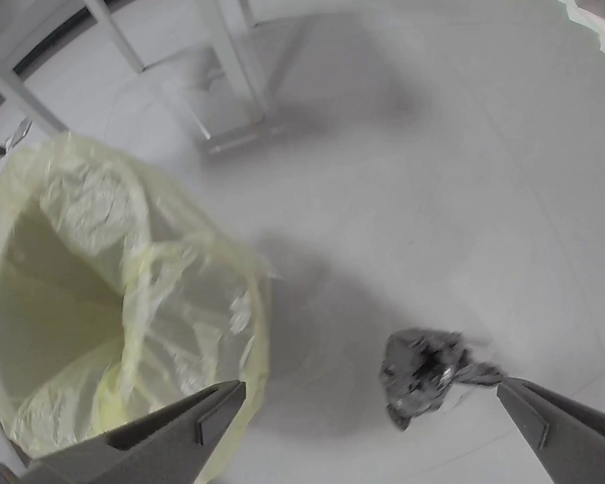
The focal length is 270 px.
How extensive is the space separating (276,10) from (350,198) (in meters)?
0.638

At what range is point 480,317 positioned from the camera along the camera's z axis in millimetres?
297

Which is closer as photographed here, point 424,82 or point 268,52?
point 424,82

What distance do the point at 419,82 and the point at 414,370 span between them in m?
0.501

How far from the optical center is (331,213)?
39.2 centimetres

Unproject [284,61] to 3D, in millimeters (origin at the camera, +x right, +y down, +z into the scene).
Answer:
(-54, -384, 535)

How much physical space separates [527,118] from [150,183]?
1.904ft

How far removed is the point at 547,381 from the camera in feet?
0.797

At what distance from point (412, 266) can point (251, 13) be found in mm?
712

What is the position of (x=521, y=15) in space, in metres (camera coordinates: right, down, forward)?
(0.582, -0.675, 0.482)

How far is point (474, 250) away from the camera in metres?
0.326

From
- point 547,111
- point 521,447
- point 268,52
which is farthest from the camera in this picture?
point 268,52

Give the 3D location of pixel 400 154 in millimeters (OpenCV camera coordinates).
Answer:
(149, -140, 400)

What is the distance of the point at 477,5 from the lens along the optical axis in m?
0.518

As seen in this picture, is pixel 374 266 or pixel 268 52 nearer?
pixel 374 266

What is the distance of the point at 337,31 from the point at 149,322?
2.227 feet

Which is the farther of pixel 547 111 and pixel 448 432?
pixel 547 111

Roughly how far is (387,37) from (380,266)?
0.521 metres

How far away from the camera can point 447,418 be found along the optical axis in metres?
0.268

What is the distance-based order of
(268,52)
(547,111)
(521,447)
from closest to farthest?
(521,447) < (547,111) < (268,52)

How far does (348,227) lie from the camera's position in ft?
1.243

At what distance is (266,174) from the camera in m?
0.440

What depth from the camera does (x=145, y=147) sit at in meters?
0.537
